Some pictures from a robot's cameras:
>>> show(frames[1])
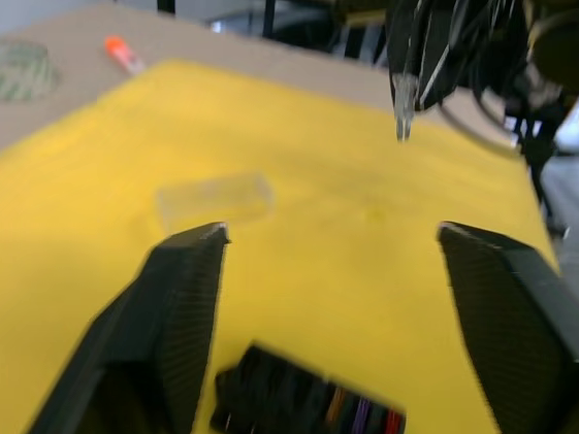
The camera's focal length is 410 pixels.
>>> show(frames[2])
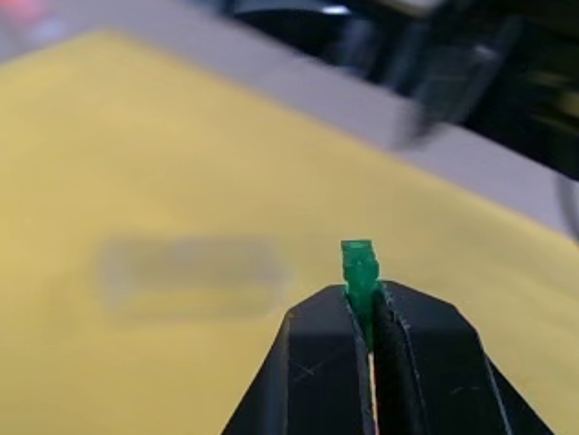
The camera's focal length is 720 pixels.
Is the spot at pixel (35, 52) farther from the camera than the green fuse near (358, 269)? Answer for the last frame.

Yes

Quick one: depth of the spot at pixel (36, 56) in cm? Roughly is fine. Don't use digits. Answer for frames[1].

Forty-seven centimetres

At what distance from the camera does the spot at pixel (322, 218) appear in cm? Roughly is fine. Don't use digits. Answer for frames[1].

Thirty-five centimetres

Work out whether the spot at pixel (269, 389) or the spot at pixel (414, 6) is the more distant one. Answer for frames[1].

The spot at pixel (269, 389)

